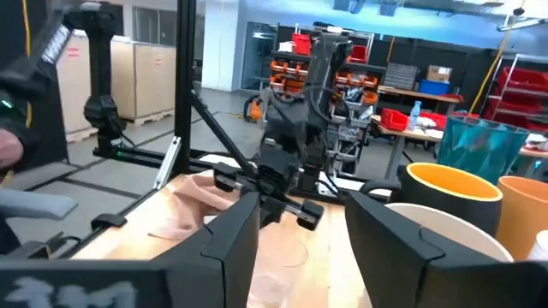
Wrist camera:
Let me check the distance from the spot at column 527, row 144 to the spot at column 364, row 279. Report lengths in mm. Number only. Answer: 2999
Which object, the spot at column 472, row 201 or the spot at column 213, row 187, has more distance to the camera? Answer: spot at column 213, row 187
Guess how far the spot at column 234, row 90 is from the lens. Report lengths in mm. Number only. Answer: 5493
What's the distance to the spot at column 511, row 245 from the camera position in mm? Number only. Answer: 298
